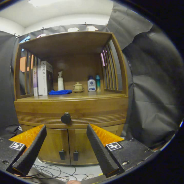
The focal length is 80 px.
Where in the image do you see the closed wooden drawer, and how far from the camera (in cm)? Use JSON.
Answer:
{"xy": [71, 110], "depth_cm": 30.0}

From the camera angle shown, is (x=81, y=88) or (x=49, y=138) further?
(x=81, y=88)

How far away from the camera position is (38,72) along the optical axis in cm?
47.1

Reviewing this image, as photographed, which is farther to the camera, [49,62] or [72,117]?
[49,62]

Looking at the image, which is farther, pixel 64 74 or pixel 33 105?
pixel 64 74

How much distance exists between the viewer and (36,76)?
0.47 m

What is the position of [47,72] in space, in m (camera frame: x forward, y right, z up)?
(0.507, -0.303, 0.166)

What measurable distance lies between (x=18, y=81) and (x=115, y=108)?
490 millimetres

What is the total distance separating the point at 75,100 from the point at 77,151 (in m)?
0.31

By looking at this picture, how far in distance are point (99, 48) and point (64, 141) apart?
29.14 inches

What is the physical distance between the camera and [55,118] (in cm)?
29.0

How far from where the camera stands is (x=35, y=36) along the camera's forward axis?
2.694ft

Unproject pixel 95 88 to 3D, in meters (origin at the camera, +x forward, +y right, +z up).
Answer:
(0.663, 0.031, 0.031)

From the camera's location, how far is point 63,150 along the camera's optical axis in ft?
0.99

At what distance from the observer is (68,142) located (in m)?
0.30

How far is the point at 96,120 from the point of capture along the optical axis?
1.044 ft

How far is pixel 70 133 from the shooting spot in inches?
11.85

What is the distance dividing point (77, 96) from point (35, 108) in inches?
7.76
